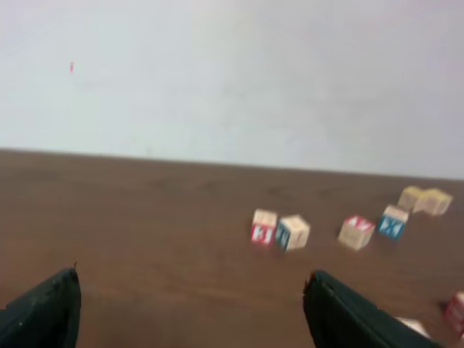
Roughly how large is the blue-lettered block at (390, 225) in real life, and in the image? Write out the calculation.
Real span: about 4.3 cm
Edge pixels: (387, 236), (397, 209)
Apparent span = sqrt((397 - 387)^2 + (236 - 209)^2) = 29 px
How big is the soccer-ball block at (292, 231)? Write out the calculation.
Real span: about 4.4 cm
Edge pixels: (276, 235), (310, 228)
Apparent span = sqrt((310 - 276)^2 + (235 - 228)^2) = 35 px
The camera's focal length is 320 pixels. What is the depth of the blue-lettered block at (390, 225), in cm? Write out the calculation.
Depth = focal length * real span / apparent span = 320 * 4.3 / 29 = 47.4 cm
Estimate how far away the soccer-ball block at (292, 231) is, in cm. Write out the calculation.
Depth = focal length * real span / apparent span = 320 * 4.4 / 35 = 40.2 cm
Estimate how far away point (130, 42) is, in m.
0.531
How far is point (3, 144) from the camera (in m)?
0.610
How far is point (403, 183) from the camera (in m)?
0.626
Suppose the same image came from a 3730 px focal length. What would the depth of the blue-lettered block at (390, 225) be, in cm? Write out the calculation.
Depth = focal length * real span / apparent span = 3730 * 4.3 / 29 = 553.1 cm
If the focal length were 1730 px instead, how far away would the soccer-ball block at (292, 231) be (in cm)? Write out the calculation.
Depth = focal length * real span / apparent span = 1730 * 4.4 / 35 = 217.5 cm
